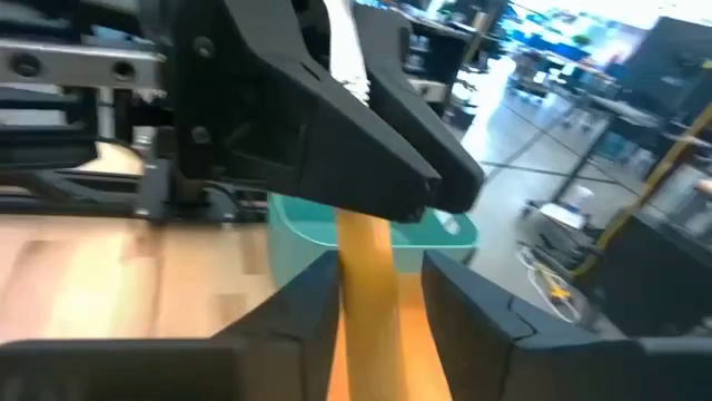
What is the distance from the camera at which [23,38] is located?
0.092 meters

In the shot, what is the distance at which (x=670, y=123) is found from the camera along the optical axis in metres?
1.975

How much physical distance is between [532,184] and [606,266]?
5.090ft

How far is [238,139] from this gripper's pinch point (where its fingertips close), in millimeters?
59

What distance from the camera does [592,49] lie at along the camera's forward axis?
4197 millimetres

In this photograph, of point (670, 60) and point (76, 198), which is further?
point (670, 60)

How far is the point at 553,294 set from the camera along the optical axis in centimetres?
209.6

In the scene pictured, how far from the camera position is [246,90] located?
104 mm

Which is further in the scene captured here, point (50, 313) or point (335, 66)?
point (50, 313)

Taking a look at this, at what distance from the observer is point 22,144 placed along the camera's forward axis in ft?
0.336

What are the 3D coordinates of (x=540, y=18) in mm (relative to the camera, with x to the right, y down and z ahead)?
(2385, -2338, 4547)

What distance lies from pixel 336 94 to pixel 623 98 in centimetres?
300.6

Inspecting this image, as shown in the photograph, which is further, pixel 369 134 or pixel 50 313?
pixel 50 313

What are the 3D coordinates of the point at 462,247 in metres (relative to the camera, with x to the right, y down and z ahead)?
(0.137, 0.057, 0.452)

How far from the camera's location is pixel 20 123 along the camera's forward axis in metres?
0.104

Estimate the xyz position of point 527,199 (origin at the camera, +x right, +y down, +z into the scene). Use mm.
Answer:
(1445, -20, 2963)

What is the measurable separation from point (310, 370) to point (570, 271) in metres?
2.654

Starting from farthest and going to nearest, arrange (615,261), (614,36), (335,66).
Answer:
(614,36) > (615,261) > (335,66)

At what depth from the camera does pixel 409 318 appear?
1.600 ft

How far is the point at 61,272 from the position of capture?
0.385 m

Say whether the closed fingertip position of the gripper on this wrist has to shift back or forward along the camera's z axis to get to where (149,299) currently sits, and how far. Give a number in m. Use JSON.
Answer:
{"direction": "forward", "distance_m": 0.282}

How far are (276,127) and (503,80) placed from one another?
5954 millimetres

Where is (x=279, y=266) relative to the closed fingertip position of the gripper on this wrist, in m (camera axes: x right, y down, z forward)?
(-0.099, 0.059, 0.327)

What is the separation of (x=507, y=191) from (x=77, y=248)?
3.250m

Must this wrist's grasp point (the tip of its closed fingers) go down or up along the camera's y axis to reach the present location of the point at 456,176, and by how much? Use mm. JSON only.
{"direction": "up", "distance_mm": 25}

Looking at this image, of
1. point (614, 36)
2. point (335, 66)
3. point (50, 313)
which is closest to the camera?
point (335, 66)
